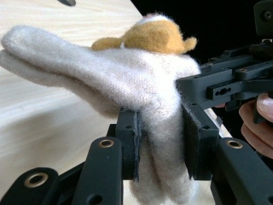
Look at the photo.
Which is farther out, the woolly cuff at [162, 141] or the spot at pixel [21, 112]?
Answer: the spot at pixel [21, 112]
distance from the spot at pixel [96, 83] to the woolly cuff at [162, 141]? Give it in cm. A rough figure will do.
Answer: 4 centimetres
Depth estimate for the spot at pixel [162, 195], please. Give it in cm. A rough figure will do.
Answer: 9 centimetres
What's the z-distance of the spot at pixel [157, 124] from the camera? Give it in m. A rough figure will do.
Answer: 0.09 metres
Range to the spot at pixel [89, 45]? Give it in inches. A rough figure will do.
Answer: 14 inches
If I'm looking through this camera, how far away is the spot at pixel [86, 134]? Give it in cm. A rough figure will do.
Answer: 27 centimetres
